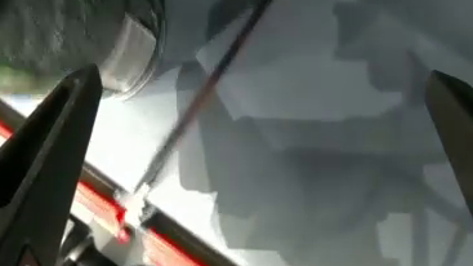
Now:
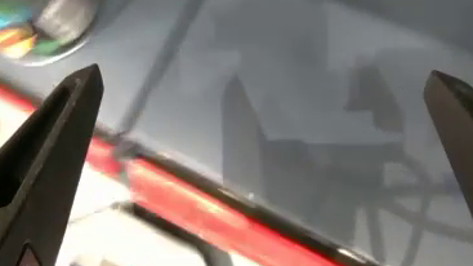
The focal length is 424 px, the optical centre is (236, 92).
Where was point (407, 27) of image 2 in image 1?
out of view
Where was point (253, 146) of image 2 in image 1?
[334, 247]
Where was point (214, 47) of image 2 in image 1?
[297, 98]
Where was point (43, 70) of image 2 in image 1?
hidden
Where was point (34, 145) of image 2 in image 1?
on the gripper
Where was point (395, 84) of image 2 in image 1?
out of view
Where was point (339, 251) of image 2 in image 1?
out of view
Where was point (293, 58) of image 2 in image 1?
[403, 133]
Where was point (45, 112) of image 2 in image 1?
on the gripper
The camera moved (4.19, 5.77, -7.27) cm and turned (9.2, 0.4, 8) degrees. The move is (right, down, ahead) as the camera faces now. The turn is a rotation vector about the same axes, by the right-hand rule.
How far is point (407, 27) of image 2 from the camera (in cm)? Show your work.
Match in image 1: out of view, so can't triangulate
Depth ≈ 25.6 cm
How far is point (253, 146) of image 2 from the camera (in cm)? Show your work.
Match in image 1: (334, 247)
Lens distortion: small
Corrected for the turn = (334, 247) rotated by (-9.2, -0.4, -8) degrees = (365, 312)
Disparity in y = 312 - 146 = 166 px
Pixels from centre = 312 - 92 = 220 px
Depth = (focal length · move down - pixels from centre · move ahead) / disparity = (424 · 5.77 - 220 · (-7.27)) / 166 = (2446.48 - (-1599.4)) / 166 = 4045.88 / 166 = 24.4 cm
